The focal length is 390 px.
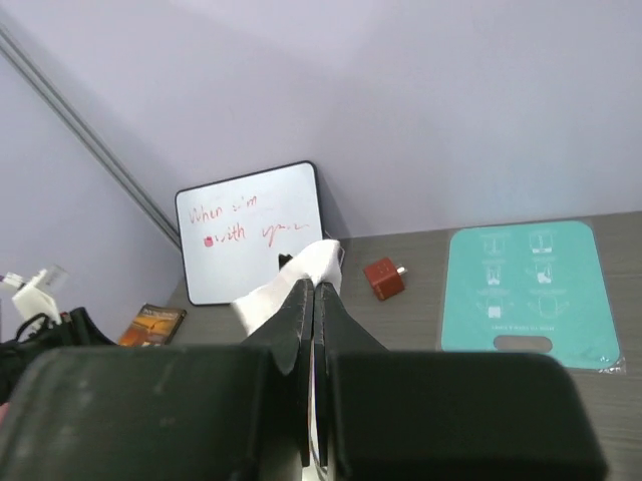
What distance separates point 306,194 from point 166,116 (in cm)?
34.4

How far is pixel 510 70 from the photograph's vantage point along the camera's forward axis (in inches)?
23.11

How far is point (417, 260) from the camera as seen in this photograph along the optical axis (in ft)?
2.687

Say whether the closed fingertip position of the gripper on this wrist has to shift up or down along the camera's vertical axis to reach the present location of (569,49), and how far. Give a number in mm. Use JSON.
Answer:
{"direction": "up", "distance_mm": 286}

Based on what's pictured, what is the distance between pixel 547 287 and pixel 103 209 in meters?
0.967

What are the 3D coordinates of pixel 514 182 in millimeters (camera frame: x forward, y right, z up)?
(726, 356, 107)

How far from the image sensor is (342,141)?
30.01 inches

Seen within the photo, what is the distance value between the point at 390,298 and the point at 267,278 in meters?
0.282

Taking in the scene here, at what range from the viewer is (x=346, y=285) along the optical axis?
2.789 feet

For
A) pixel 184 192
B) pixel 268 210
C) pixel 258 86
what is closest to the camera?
pixel 258 86

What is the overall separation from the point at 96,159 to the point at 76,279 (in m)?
0.288

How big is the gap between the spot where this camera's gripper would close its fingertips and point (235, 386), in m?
0.116

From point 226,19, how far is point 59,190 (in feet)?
1.755

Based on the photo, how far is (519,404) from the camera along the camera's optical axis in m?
0.032

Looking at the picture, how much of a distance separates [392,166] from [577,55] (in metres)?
0.336

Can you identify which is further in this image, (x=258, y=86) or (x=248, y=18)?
(x=258, y=86)

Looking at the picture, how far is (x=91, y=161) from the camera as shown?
3.034 ft

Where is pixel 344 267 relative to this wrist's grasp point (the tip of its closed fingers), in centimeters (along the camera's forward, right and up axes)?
(74.0, 5.3, -4.3)

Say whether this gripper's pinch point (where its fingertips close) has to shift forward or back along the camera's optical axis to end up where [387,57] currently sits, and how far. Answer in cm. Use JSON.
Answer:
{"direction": "forward", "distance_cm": 47.4}

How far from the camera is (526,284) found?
68.2 centimetres

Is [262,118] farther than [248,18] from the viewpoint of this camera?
Yes

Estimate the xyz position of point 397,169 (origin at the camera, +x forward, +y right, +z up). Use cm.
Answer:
(77.5, 14.8, 13.9)

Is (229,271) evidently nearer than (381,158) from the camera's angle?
No

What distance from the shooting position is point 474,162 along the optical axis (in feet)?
2.356

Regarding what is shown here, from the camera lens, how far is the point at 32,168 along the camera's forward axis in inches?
31.93

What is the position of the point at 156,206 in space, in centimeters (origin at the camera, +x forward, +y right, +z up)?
(106.4, -45.0, 9.0)

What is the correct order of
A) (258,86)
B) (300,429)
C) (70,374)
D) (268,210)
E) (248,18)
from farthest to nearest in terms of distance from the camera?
(268,210)
(258,86)
(248,18)
(300,429)
(70,374)
